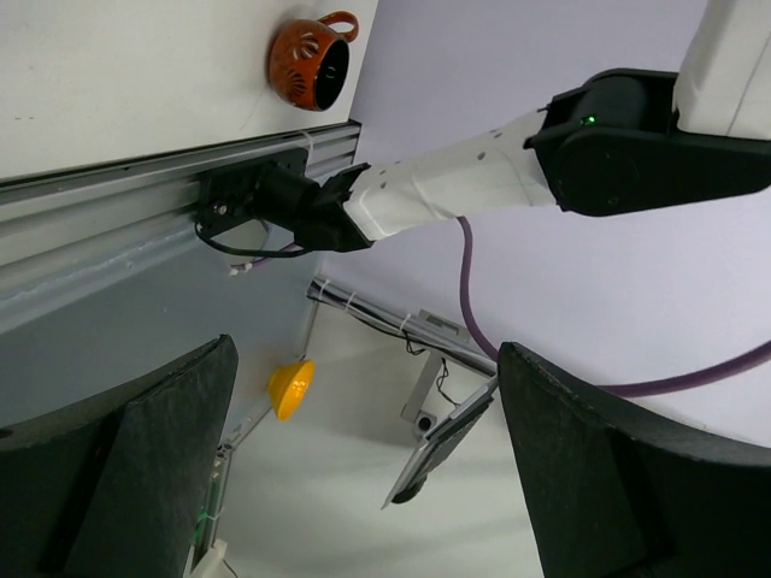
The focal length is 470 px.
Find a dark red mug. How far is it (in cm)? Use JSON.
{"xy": [311, 48], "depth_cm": 43.2}
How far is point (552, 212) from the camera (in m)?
0.728
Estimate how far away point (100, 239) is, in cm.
35.1
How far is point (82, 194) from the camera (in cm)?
32.0
